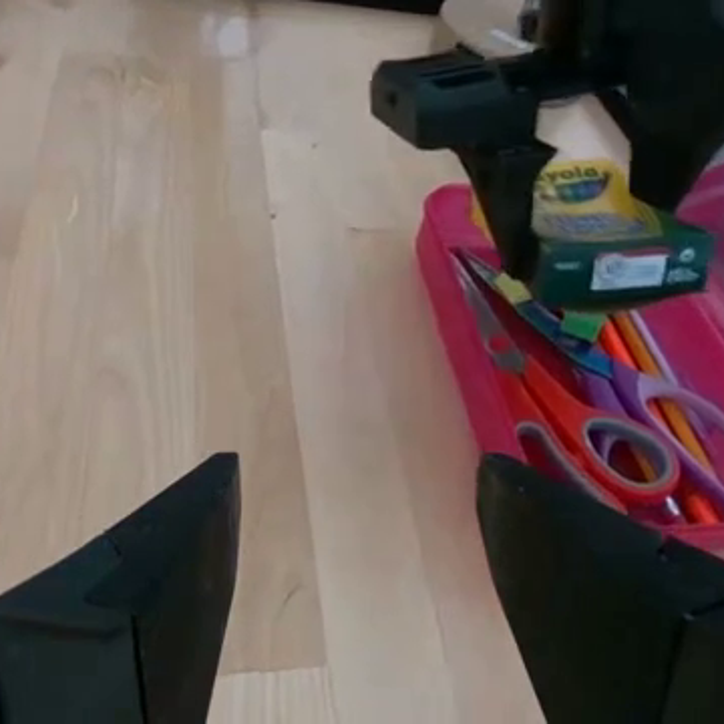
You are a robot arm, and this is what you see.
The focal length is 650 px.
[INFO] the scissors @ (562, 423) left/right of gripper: right
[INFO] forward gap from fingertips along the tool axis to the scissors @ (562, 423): 184 mm
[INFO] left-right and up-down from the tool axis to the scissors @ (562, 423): right: 116 mm, down: 77 mm
